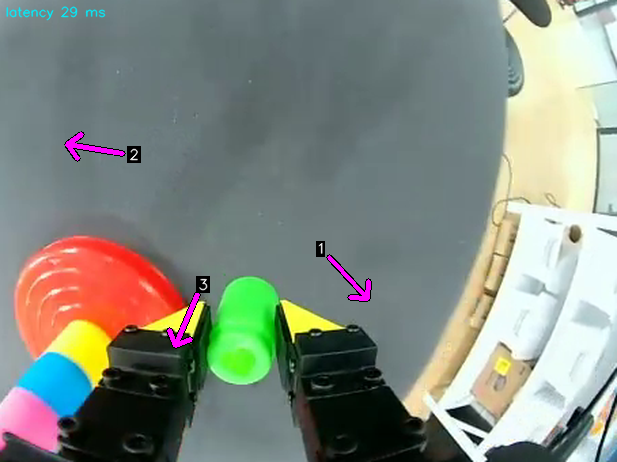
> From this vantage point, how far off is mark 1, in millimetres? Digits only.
235
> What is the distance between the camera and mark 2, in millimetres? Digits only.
155
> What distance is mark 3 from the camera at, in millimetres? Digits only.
72
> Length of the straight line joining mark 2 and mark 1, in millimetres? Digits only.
274
